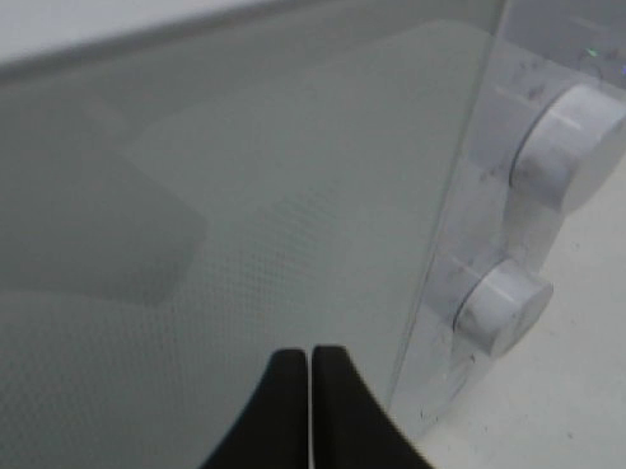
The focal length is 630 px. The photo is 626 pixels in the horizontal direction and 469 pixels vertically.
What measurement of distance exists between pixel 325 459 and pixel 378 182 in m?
0.070

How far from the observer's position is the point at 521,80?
0.543 ft

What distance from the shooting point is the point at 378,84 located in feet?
0.410

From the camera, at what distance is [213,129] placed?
3.97 inches

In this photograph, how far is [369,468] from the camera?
0.078 meters

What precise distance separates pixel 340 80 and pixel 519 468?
26.2 centimetres

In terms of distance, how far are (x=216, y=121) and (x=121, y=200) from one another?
2.0 cm

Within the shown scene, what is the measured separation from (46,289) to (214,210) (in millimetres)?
31

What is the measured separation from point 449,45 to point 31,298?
0.316ft

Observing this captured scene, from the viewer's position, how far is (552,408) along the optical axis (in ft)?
1.116

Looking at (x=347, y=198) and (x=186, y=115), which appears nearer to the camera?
(x=186, y=115)

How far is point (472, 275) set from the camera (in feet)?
0.731

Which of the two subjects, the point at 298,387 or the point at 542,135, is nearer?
the point at 298,387

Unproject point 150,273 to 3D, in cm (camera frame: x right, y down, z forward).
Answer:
(-2.8, 0.7, 10.8)

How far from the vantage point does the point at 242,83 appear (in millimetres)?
101

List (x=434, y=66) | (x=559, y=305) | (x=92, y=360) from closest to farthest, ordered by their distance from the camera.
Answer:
(x=92, y=360) < (x=434, y=66) < (x=559, y=305)

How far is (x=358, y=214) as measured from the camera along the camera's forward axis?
0.476 feet

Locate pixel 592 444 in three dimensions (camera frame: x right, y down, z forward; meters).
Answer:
(0.142, 0.107, 0.326)

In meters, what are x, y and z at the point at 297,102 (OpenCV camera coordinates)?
(-0.003, -0.024, 0.111)

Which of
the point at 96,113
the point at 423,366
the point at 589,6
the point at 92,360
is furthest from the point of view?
the point at 423,366

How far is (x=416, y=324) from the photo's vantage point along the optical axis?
0.692 ft

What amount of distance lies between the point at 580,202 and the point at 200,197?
5.44 inches

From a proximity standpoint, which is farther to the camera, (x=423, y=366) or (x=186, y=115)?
(x=423, y=366)
